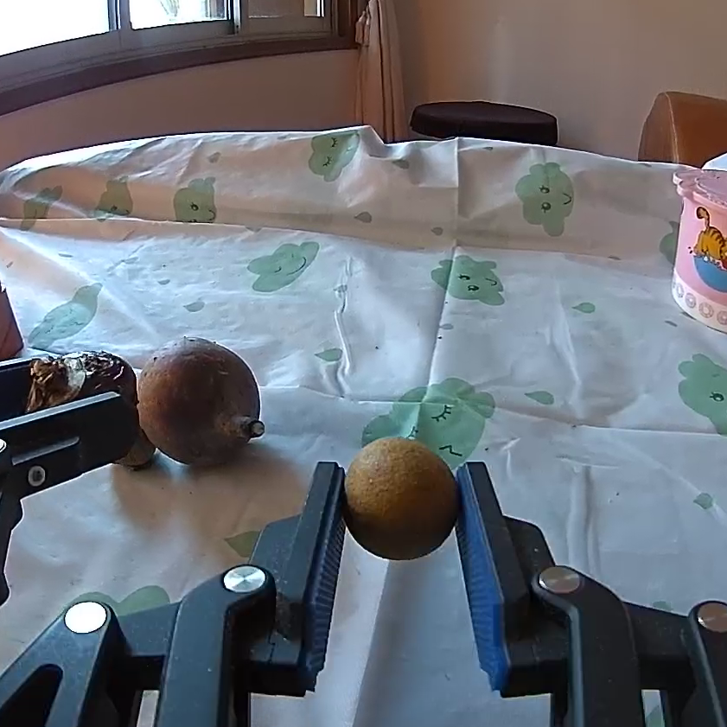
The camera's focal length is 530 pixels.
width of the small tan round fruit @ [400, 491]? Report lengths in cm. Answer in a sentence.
The estimated width of the small tan round fruit @ [400, 491] is 2.3 cm.
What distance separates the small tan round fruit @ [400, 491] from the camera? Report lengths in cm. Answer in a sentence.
The camera's distance to the small tan round fruit @ [400, 491] comes out to 10.3 cm.
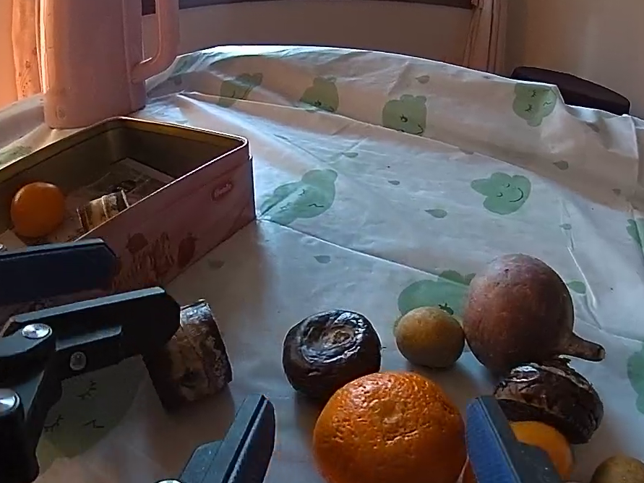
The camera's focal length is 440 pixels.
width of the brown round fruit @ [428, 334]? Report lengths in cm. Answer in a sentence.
The estimated width of the brown round fruit @ [428, 334] is 2.7 cm.
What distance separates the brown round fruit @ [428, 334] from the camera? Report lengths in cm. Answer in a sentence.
The camera's distance to the brown round fruit @ [428, 334] comes out to 16.8 cm.
